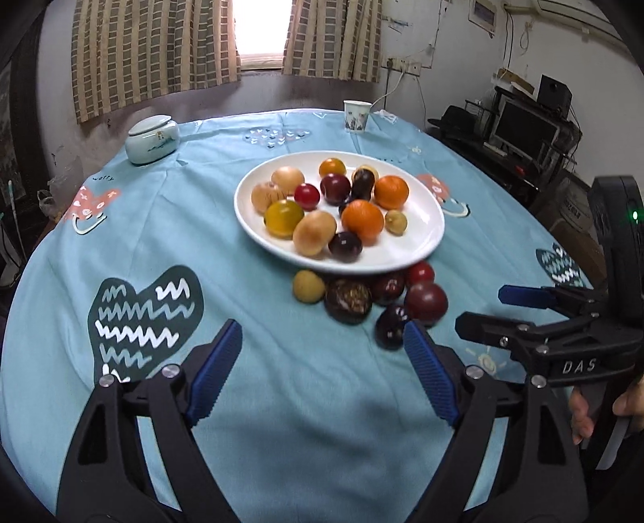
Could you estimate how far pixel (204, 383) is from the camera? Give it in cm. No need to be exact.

7 cm

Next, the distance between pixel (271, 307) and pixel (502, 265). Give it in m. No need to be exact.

0.29 m

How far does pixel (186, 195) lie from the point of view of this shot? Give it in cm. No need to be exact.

33 cm

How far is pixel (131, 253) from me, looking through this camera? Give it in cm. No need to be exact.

23 cm

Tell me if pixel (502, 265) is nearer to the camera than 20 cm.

No

